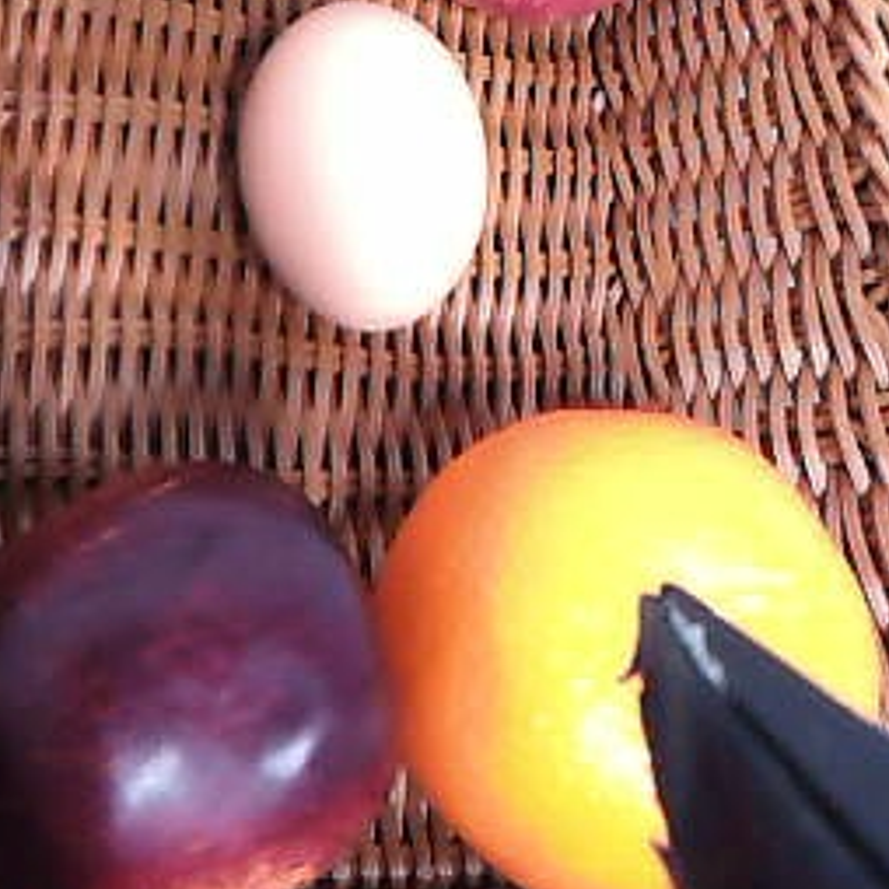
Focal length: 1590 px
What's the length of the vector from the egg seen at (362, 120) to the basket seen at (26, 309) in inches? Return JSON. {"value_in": 2.6}
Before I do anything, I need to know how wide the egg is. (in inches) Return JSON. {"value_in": 1.7}
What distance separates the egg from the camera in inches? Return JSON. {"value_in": 10.6}
